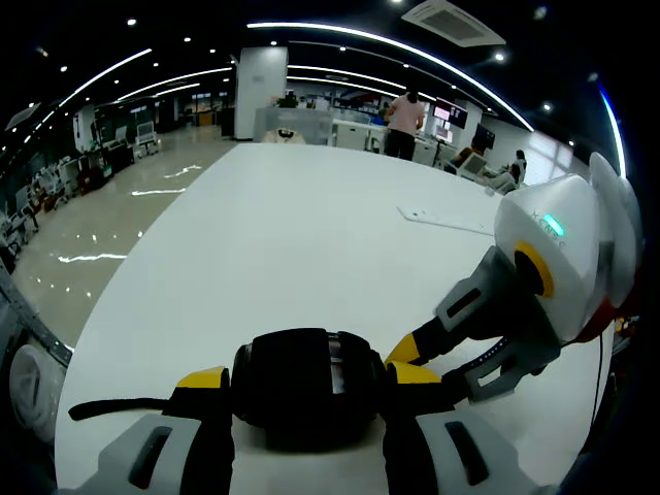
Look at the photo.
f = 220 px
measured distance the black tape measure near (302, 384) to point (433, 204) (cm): 53
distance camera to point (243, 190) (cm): 41
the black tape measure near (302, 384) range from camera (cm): 7
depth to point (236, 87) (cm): 398
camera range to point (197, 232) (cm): 28
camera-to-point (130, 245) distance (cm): 146
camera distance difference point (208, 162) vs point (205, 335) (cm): 299
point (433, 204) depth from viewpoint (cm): 48
